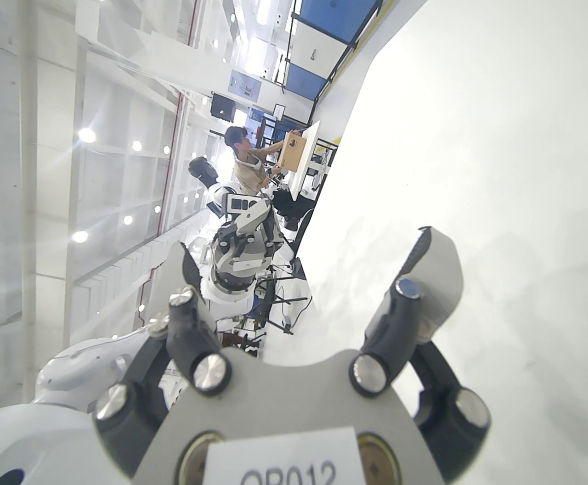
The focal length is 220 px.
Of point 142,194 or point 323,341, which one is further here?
point 142,194

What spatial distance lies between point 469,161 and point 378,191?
138mm

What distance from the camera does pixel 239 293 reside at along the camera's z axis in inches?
12.54

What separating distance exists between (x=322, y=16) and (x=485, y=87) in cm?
362.9

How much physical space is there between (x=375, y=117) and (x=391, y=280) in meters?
0.338

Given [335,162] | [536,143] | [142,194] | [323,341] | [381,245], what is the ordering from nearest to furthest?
[536,143] < [381,245] < [335,162] < [323,341] < [142,194]

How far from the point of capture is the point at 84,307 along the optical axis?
3.522m

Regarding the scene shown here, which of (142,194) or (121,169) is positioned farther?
(142,194)

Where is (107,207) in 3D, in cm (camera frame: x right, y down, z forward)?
(-349.4, -43.2, 369.9)

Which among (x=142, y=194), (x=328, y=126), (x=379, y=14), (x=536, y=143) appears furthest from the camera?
(x=142, y=194)

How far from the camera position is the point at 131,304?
4.676 m

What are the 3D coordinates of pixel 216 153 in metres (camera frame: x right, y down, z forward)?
(-2.061, -1.988, 5.185)

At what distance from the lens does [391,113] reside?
0.360 m

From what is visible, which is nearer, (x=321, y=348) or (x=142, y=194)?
(x=321, y=348)

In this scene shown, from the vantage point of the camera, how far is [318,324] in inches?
78.08

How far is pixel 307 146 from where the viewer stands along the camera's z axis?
1.574m

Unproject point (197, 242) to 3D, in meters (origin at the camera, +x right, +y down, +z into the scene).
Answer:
(-2.669, 0.283, 5.448)

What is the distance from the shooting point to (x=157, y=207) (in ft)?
15.946

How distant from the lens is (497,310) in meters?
0.141

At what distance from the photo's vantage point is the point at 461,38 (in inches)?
9.75

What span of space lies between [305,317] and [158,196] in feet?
14.930

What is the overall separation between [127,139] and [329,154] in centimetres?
368.7

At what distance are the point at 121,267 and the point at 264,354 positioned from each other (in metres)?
3.282
